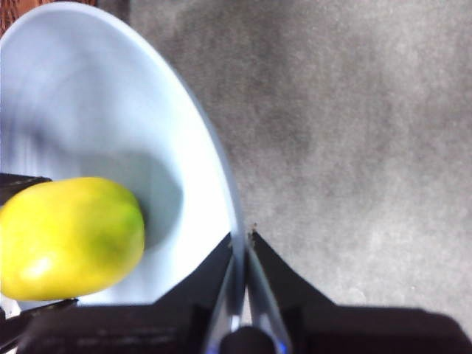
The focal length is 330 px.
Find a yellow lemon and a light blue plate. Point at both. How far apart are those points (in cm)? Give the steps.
Yellow lemon: at (67, 236), depth: about 14.9 cm
Light blue plate: at (89, 88), depth: about 17.4 cm
Offset in the image plane: about 7.2 cm
Depth offset = 17.4 - 14.9 = 2.5 cm
Straight-line distance = sqrt(offset in the image plane^2 + depth offset^2) = sqrt(7.2^2 + 2.5^2) = 7.6 cm
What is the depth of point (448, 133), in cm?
15.6
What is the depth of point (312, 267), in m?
0.201
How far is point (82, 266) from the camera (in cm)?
15.0
